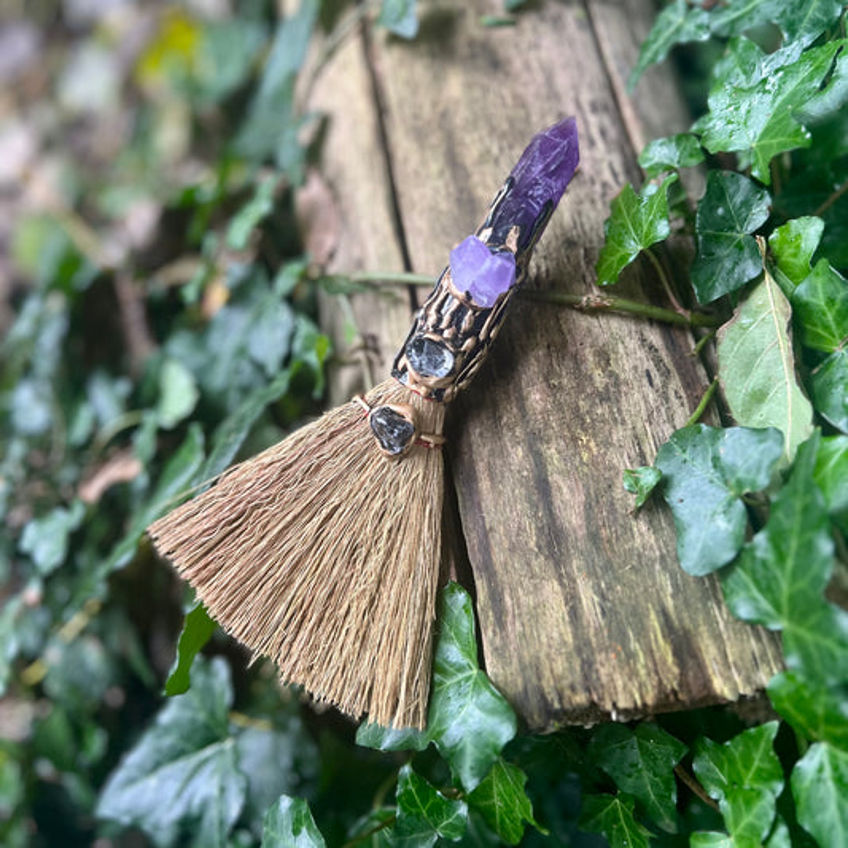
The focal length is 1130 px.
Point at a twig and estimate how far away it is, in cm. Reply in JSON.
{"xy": [552, 299], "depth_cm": 38.3}
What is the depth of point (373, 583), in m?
0.350
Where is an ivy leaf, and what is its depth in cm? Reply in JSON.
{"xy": [455, 702], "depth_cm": 34.0}
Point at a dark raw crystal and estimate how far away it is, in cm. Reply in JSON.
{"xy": [538, 180], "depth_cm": 36.1}
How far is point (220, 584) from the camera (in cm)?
34.7
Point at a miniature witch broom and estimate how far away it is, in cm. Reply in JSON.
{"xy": [365, 486], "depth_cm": 35.9}
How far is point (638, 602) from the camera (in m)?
0.337
